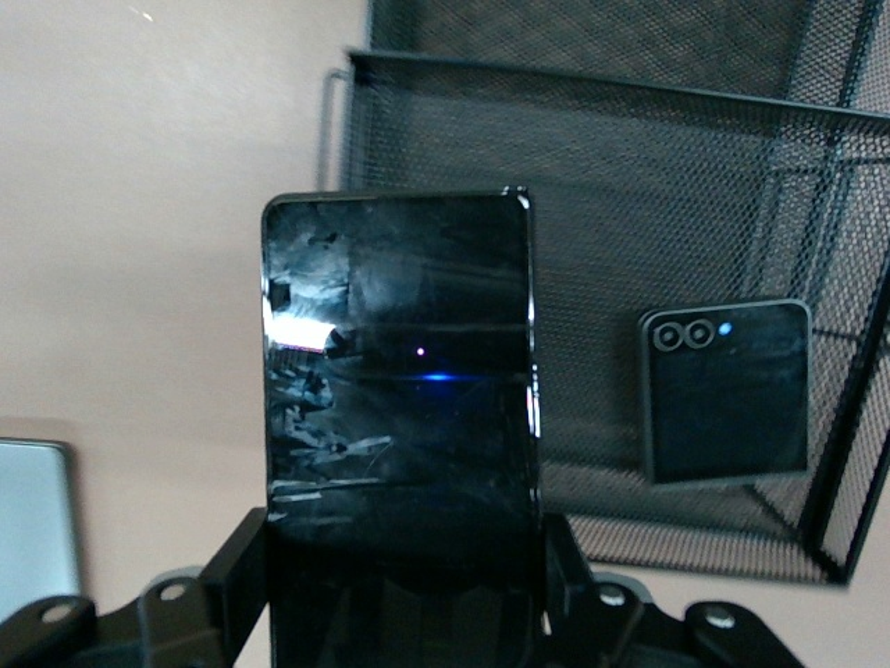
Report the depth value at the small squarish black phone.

Approximately 23.7cm.

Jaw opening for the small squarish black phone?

About 7.3cm across.

